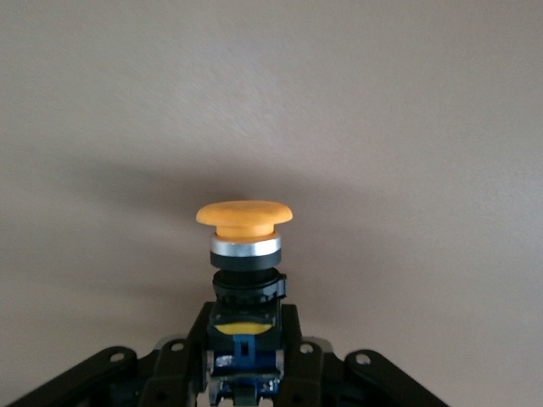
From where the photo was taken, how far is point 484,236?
22.7cm

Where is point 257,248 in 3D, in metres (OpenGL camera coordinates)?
(-0.007, -0.017, -0.133)

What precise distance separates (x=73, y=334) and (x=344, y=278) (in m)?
0.18

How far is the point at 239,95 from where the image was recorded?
0.20 m

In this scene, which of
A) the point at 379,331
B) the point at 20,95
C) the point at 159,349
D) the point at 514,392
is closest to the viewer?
the point at 159,349

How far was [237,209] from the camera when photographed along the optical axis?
13.7 cm

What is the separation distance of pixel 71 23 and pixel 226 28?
0.09m

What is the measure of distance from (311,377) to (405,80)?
0.18m

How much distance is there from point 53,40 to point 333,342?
25.4 cm

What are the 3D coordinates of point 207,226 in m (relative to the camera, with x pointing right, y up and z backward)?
(-0.042, -0.014, -0.206)

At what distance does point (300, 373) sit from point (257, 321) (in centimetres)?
3.1

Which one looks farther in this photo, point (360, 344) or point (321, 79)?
point (360, 344)

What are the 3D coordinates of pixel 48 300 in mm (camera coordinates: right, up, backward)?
(-141, -60, -204)

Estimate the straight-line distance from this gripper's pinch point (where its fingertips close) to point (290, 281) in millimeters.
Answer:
59

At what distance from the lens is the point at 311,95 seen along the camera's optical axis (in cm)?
20.0

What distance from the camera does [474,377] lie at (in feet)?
0.81

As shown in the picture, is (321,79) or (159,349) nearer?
(159,349)

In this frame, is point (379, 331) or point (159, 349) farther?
point (379, 331)

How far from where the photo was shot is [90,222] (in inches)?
7.83

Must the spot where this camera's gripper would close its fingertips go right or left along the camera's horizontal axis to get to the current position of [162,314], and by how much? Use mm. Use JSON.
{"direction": "left", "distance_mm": 62}

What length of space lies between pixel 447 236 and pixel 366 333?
0.290 feet

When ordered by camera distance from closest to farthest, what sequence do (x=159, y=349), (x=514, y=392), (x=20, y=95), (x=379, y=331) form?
(x=159, y=349) < (x=20, y=95) < (x=379, y=331) < (x=514, y=392)

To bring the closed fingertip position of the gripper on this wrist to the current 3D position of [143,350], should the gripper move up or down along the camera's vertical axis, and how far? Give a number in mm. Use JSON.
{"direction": "down", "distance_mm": 37}

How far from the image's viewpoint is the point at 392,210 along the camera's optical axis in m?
0.22

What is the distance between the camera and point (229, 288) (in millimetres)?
132

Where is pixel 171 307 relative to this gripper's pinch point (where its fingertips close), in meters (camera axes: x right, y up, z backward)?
(-0.055, -0.007, -0.049)

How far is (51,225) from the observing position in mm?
197
